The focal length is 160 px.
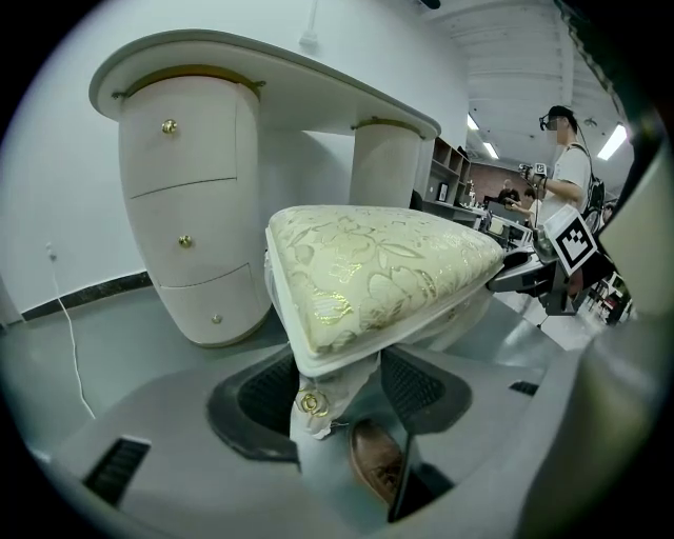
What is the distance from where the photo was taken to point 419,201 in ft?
3.13

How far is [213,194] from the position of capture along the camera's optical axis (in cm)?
26.3

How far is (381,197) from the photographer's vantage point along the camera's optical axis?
58.4 cm

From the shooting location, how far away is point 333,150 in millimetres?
794

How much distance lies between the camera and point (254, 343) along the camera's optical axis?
43.5cm

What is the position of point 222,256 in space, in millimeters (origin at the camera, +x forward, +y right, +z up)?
(334, -274, 24)

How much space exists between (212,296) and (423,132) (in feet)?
3.02

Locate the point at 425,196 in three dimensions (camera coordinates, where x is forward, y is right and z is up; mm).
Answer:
(1310, 837, 660)

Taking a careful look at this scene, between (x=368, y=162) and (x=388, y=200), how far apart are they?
0.17m

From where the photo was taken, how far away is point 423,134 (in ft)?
1.61

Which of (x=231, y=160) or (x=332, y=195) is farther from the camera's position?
(x=332, y=195)

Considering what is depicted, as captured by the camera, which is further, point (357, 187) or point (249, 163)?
point (357, 187)

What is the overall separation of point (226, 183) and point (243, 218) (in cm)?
9.6

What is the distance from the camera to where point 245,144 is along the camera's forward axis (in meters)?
0.29

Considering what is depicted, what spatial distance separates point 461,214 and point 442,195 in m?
0.57

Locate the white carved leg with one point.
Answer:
[316,421]

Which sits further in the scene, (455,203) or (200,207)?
(455,203)

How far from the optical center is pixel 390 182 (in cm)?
55.1
